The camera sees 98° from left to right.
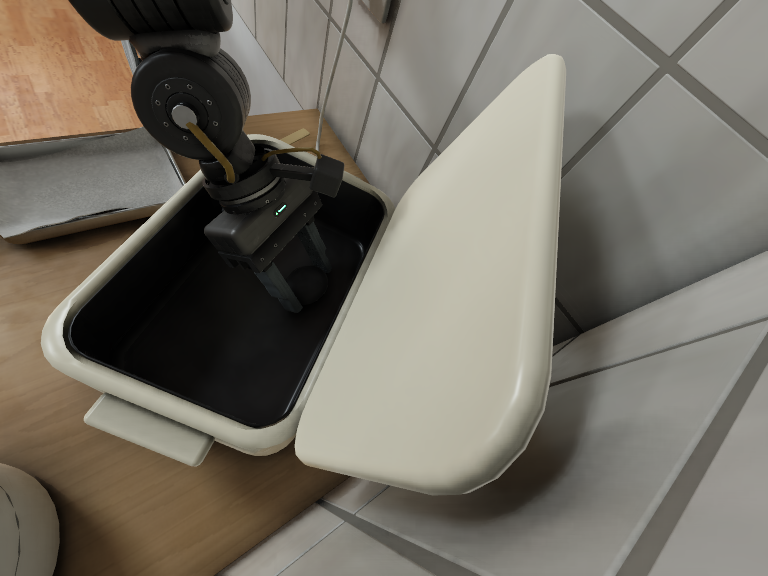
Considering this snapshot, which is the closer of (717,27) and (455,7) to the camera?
(717,27)

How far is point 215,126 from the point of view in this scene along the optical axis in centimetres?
24.5

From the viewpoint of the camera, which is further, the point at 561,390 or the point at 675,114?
the point at 675,114

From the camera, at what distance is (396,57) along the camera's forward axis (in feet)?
1.465

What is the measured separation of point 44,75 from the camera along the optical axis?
1.596 m

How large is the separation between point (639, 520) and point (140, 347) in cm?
40.1

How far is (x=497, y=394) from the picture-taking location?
0.101 metres

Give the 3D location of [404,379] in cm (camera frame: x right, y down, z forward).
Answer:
(0.9, 4.1, 15.2)

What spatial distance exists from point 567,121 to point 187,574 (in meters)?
0.536

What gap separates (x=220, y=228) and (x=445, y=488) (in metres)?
0.276

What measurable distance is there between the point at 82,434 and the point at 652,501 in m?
0.443

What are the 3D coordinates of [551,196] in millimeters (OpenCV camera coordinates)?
(72, -40, 145)

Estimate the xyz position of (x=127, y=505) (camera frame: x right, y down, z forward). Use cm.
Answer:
(-23.9, 20.2, 31.1)

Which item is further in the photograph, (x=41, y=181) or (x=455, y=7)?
(x=41, y=181)

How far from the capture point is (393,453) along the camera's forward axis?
12.8 centimetres

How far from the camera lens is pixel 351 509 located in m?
0.243

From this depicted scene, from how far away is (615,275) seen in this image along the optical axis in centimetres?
31.9

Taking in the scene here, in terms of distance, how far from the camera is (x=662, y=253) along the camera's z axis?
0.283m

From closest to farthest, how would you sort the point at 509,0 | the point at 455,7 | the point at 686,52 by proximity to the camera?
the point at 686,52, the point at 509,0, the point at 455,7

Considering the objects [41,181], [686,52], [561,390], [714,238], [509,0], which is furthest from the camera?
[41,181]

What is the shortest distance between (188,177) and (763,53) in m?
0.599

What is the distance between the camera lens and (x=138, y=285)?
311 millimetres

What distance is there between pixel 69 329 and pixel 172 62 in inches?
8.07
